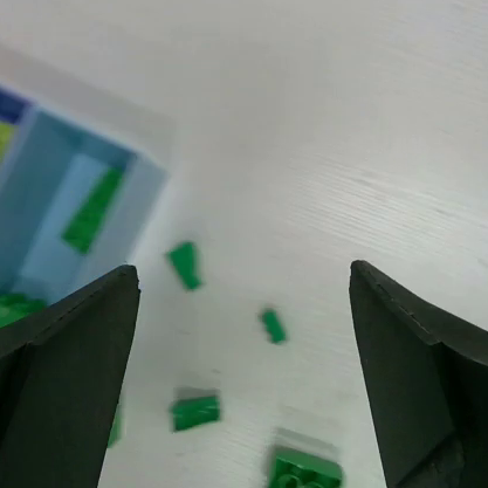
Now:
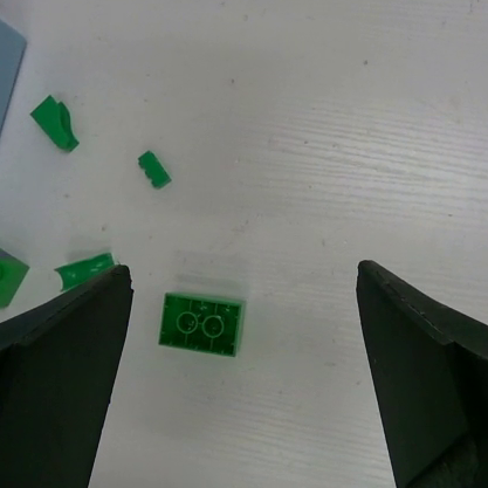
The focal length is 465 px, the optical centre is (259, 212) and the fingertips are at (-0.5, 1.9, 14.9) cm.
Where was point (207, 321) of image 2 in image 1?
[308, 485]
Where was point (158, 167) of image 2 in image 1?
[278, 325]
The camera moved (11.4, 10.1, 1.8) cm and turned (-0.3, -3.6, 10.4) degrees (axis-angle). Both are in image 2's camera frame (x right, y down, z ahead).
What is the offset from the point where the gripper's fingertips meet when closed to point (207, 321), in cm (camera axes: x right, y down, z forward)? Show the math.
Match in image 1: (308, 485)
Lens distortion: small
With the camera's turn undone = (308, 485) rotated by (0.3, 3.6, -10.4) degrees = (386, 469)
Shift in x = 386 - 207 = 179 px
Pixels from centre = 386 - 259 = 127 px
Depth = (focal length · move right - pixels from centre · move ahead) / shift = (465 · 11.4 - 127 · 1.8) / 179 = (5301 - 228.6) / 179 = 5072.4 / 179 = 28.3 cm
Right of the camera = (x - centre x) · depth / focal length = (207 - 259) · 28.3 / 465 = -3.2 cm
Down from the camera = (y - centre y) · depth / focal length = (321 - 212) · 28.3 / 465 = 6.6 cm
Offset = (right, down, depth) - fingertips = (-3.2, 6.6, 28.3) - (-0.5, 1.9, 14.9) = (-2.7, 4.7, 13.4) cm
Would closing now pinch that exact spot? no
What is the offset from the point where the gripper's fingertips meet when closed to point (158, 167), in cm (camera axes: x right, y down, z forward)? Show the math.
Match in image 1: (278, 325)
Lens distortion: small
With the camera's turn undone = (278, 325) rotated by (0.3, 3.6, -10.4) degrees = (327, 315)
Shift in x = 327 - 158 = 169 px
Pixels from centre = 327 - 259 = 68 px
Depth = (focal length · move right - pixels from centre · move ahead) / shift = (465 · 11.4 - 68 · 1.8) / 169 = (5301 - 122.4) / 169 = 5178.6 / 169 = 30.6 cm
Right of the camera = (x - centre x) · depth / focal length = (158 - 259) · 30.6 / 465 = -6.6 cm
Down from the camera = (y - centre y) · depth / focal length = (167 - 212) · 30.6 / 465 = -3.0 cm
Offset = (right, down, depth) - fingertips = (-6.6, -3.0, 30.6) - (-0.5, 1.9, 14.9) = (-6.1, -4.9, 15.7) cm
Would closing now pinch that exact spot? no
